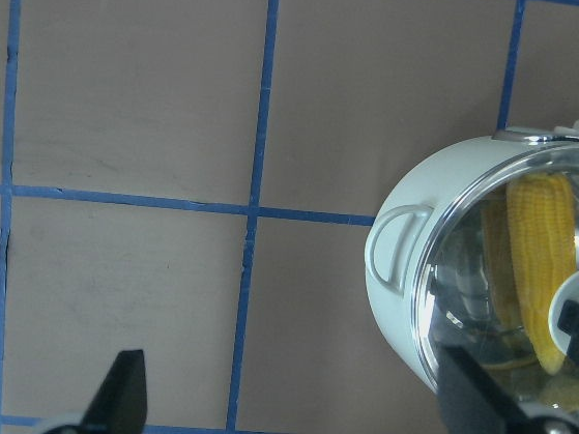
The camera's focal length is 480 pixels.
Question: sideways and vertical correction to aim the gripper at the corn at (541, 200) in inches?
Answer: right: 9.1 inches, up: 0.8 inches

Question: In which direction and by how much should the end effector translate sideways to align with the lid in inches?
Answer: right: 8.8 inches

Question: How far past the fingertips, in the pointing direction, is the lid in inches?
Answer: 11.3 inches

Question: Give the along-axis distance from the fingertip plane to the corn at (541, 200). Report lengths in inches.
Answer: 9.5 inches

